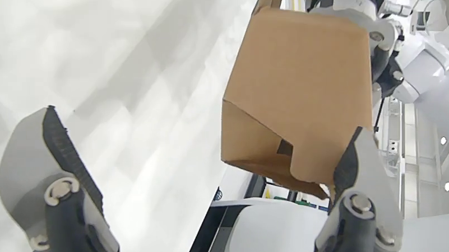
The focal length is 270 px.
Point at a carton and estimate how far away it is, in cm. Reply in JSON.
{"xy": [300, 92], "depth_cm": 14.9}
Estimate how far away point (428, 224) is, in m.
0.42
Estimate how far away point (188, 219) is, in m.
0.36
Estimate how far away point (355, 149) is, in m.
0.11
